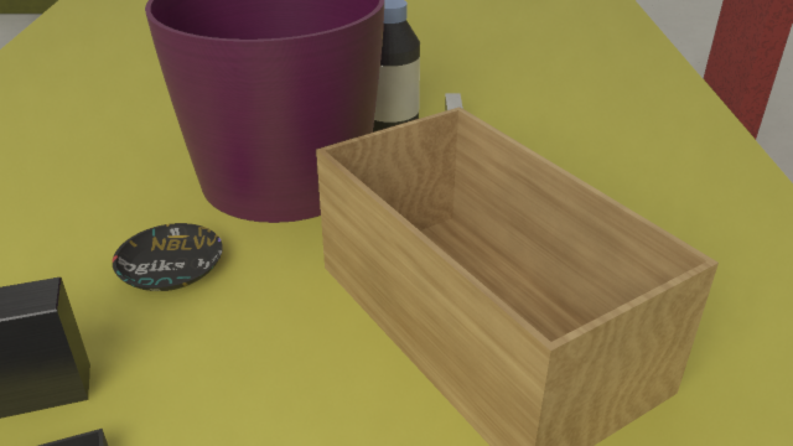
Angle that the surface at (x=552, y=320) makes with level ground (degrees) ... 0
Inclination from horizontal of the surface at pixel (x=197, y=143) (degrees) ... 82
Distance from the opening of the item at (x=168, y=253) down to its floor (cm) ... 0.9
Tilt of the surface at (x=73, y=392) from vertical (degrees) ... 0
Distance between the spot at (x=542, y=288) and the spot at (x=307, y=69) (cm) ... 21.7
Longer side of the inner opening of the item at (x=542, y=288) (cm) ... 20.9
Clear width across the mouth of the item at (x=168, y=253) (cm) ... 7.0
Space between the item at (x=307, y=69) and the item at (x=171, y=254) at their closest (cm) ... 3.2
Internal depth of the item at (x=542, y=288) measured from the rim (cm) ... 9.2
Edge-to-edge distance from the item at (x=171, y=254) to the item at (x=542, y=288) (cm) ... 7.3
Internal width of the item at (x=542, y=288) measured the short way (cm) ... 10.7
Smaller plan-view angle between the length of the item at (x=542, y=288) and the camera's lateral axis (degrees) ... 57
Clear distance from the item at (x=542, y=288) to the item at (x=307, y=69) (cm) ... 4.8
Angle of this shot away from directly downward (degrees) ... 55
